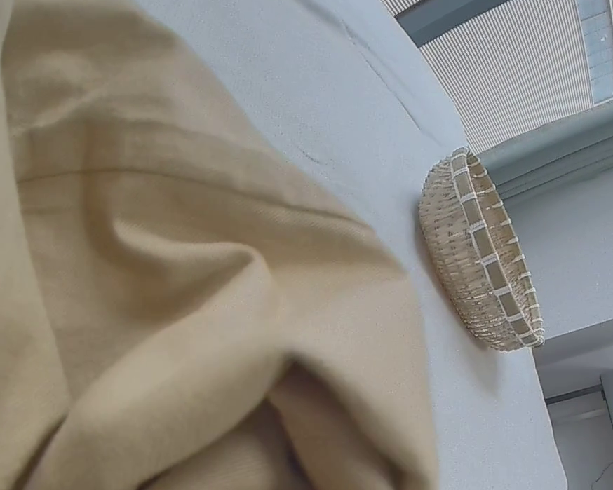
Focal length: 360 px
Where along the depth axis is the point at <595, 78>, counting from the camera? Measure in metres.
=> Around 1.198 m
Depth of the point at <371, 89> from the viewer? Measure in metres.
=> Around 0.478 m
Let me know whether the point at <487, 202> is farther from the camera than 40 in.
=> No
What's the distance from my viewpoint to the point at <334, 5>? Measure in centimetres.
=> Around 51.4 cm
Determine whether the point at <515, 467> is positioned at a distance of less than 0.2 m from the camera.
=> No
